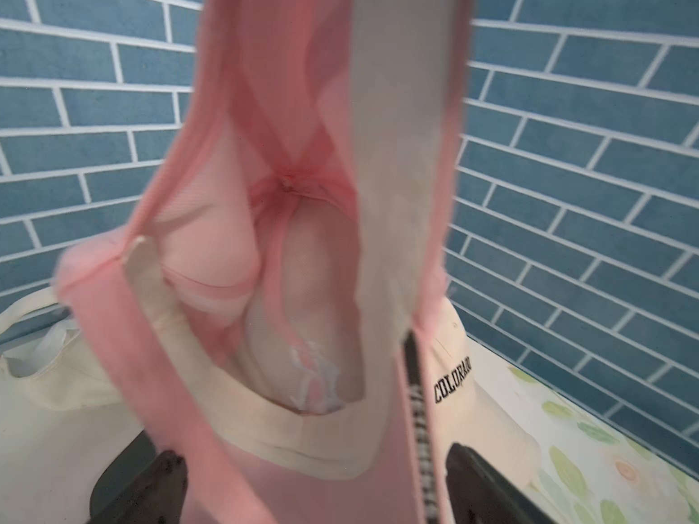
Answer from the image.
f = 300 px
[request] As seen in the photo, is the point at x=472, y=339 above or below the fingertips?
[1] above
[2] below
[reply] [1]
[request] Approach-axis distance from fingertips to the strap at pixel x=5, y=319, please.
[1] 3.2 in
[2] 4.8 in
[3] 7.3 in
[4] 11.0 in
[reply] [2]
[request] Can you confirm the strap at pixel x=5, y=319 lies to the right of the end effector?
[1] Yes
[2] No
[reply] [2]
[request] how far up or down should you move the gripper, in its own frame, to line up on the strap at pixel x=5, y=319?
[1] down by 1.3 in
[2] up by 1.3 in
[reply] [1]
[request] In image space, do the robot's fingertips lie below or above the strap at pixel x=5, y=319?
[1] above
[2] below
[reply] [2]
